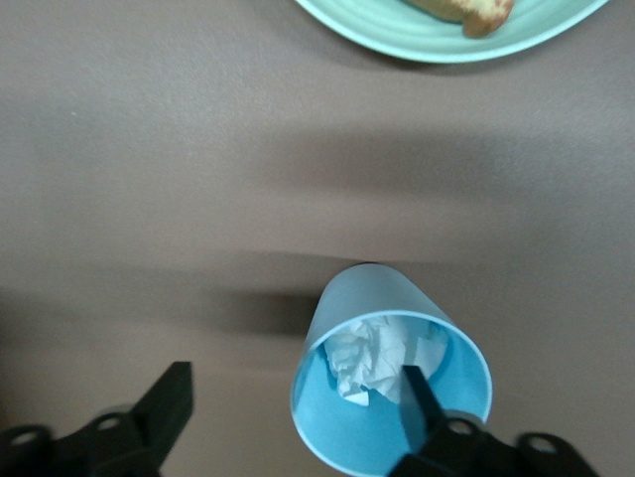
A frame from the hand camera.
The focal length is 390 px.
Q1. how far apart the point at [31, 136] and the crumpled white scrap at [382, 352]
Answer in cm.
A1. 21.2

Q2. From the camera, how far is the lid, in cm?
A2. no lid visible

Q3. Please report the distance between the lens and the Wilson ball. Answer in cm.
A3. no Wilson ball visible

